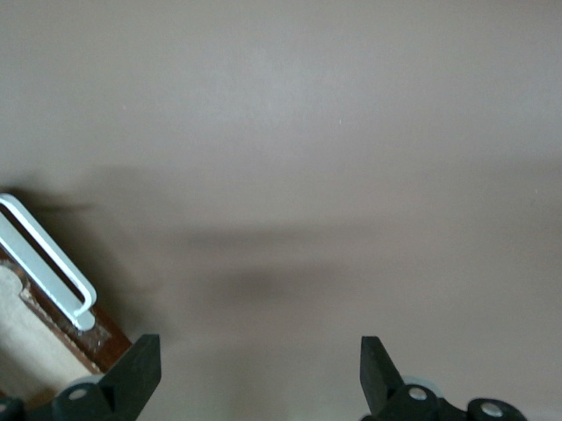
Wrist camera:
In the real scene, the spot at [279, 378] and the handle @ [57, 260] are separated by sixteen inches, point to point.
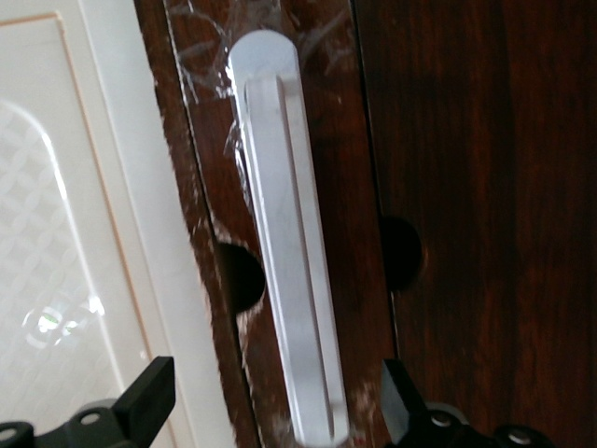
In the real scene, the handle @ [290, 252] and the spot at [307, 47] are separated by four inches, point to point.
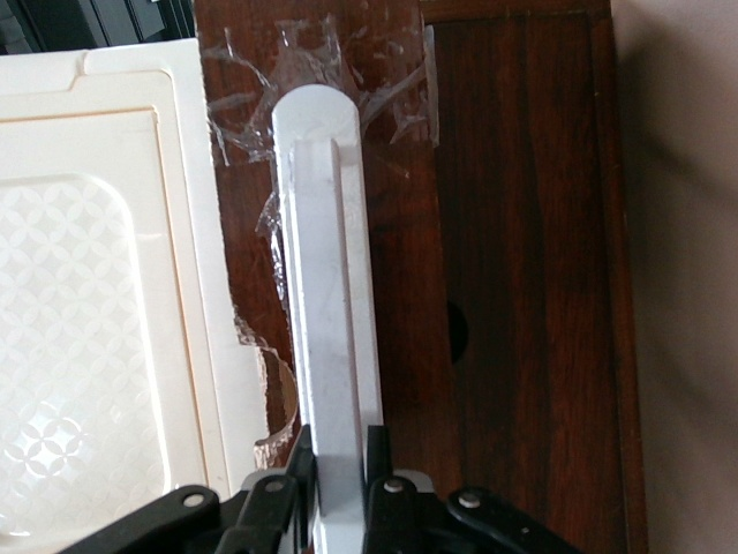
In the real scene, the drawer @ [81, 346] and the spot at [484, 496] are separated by nine inches, point to point.
